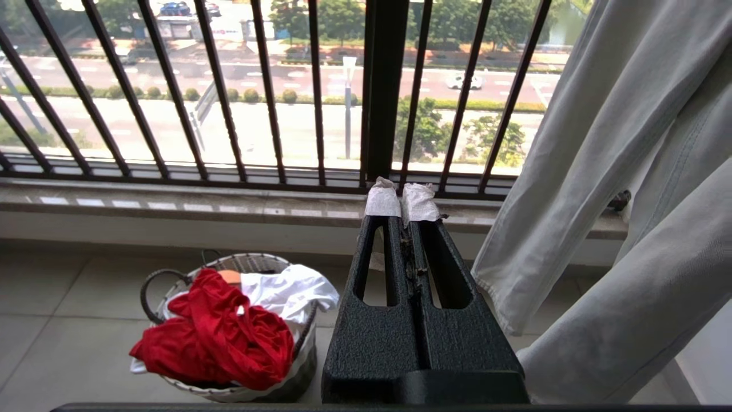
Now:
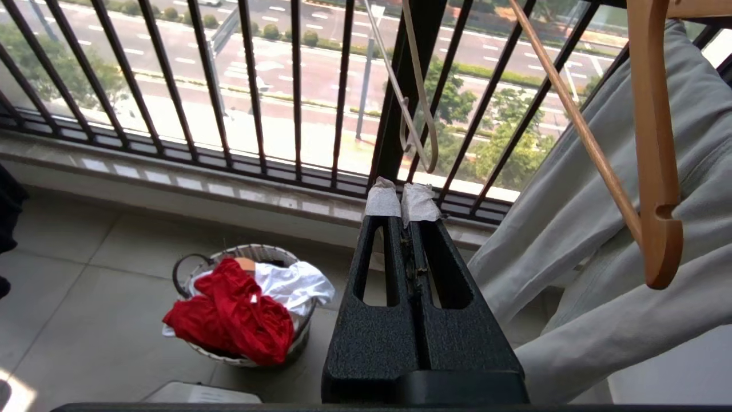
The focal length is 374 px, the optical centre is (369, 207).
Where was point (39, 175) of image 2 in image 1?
out of view
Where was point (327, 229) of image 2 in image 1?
[322, 236]
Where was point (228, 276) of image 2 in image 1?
[208, 289]
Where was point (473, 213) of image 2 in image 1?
[482, 191]
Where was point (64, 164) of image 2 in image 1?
[17, 203]
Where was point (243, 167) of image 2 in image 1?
[220, 178]
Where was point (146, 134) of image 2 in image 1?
[111, 159]
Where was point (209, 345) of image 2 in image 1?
[190, 377]
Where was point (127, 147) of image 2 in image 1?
[89, 174]
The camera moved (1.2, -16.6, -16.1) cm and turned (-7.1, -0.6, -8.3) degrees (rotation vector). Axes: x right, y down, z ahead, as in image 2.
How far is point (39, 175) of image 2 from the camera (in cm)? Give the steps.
Match in image 1: out of view, so can't triangulate
Depth by eye ≈ 143.5 cm
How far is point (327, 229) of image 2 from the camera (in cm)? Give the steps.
Match in image 1: (322, 236)
Lens distortion: small
Corrected for the turn = (322, 236) rotated by (7.1, 0.6, 8.3) degrees = (326, 183)
Shift in y = 183 - 229 = -46 px
Pixels from centre = 183 - 207 = -24 px
Depth = (focal length · move down - pixels from centre · move ahead) / shift = (374 · (-16.6) - (-24) · (-16.1)) / (-46) = (-6208.4 - 386.4) / (-46) = -6594.8 / (-46) = 143.4 cm
